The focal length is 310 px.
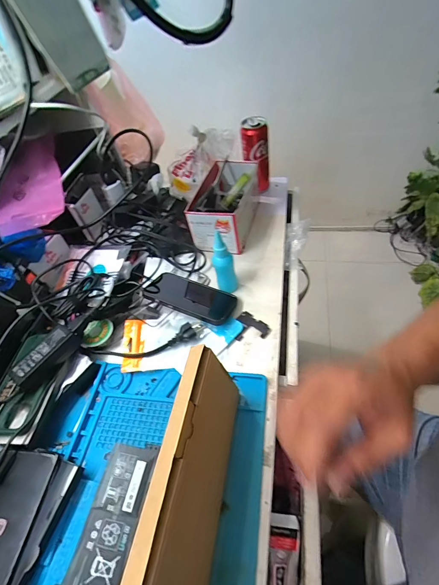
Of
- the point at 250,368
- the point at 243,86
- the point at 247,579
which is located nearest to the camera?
the point at 247,579

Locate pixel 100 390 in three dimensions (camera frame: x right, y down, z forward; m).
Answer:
(-0.176, 0.144, 0.450)

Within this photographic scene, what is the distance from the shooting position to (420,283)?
1347 millimetres

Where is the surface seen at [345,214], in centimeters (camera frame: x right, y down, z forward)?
(65.4, -40.2, 158.4)

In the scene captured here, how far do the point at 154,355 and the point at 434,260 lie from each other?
144.2 centimetres

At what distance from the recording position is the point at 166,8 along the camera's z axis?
2.615ft

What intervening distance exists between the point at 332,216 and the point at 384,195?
0.248 m

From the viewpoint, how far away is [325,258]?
1.508 m

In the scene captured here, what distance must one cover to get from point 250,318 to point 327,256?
1.159 metres

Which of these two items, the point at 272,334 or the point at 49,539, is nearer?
the point at 49,539

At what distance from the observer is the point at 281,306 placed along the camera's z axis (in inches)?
19.61

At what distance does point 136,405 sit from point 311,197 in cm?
139.6

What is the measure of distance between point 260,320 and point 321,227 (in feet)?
4.304

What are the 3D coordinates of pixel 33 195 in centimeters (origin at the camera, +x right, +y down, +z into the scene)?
(-30.6, -15.9, 50.4)

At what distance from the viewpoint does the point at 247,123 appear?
25.40 inches

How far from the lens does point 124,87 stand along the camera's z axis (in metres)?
0.784

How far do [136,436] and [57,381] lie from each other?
142 millimetres

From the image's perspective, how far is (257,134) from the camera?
0.623m

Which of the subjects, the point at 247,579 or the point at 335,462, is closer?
the point at 335,462

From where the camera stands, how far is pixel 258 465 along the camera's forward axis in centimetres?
36.3

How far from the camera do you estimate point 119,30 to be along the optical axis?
54.8cm

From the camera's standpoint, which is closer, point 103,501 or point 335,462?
point 335,462

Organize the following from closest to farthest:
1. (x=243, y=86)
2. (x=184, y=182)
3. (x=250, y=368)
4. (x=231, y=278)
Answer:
(x=250, y=368) < (x=231, y=278) < (x=184, y=182) < (x=243, y=86)
